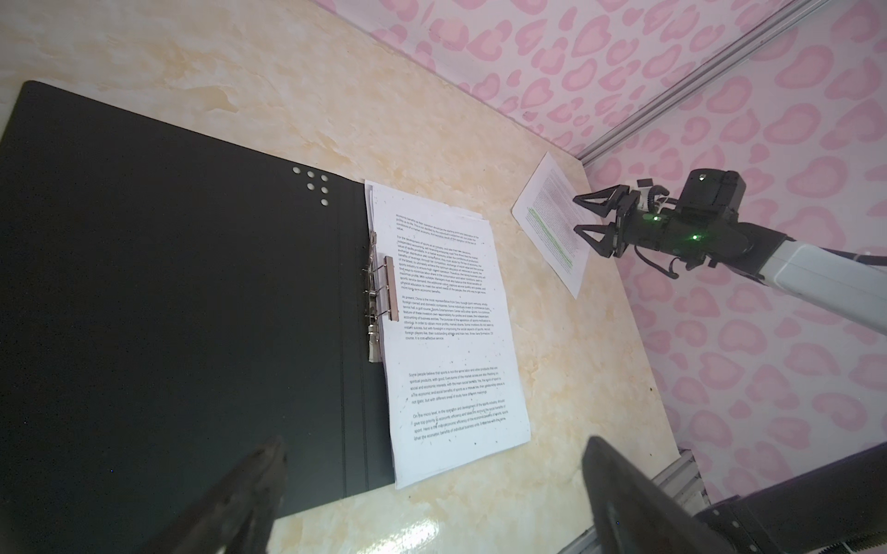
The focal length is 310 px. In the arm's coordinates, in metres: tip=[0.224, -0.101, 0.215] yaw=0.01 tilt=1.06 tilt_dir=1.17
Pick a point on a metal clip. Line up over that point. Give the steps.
Metal clip: at (379, 292)
Going straight down, the gripper lands at: (276, 447)
Gap right in the image ≈ 0.071 m
Gap up in the image ≈ 0.137 m
Image right, in the arm's axes = (cos(yaw), sin(yaw)) = (cos(0.01), sin(0.01)) = (1.000, 0.010)
Image up, in the arm's axes = (-sin(yaw), cos(yaw)) = (-0.010, 1.000)
Move = gap right × image right + gap up × image up = 0.071 × (1.000, 0.010) + 0.137 × (-0.010, 1.000) = (0.070, 0.138) m
Goal = tip + move = (0.224, -0.101) + (0.070, 0.138) = (0.294, 0.037) m
Length of the move = √(0.070² + 0.138²) = 0.155 m
Lined up before the move (within 0.02 m)? 0.155 ≥ 0.02, so no
